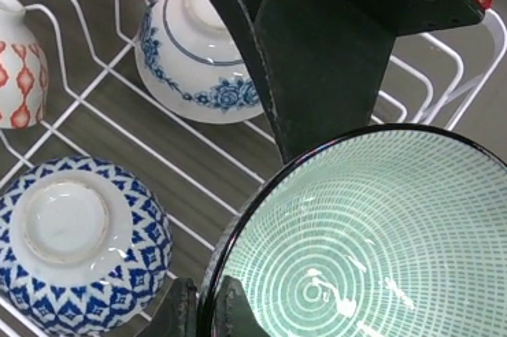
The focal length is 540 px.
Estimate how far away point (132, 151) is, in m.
0.392
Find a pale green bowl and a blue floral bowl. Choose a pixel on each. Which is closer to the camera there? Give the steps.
Pale green bowl: at (393, 256), depth ≈ 18.3 cm
Blue floral bowl: at (80, 243), depth ≈ 29.5 cm
Depths: 18.3 < 29.5
Closer to the camera: pale green bowl
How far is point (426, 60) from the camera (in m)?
0.421
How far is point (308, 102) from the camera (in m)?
0.186
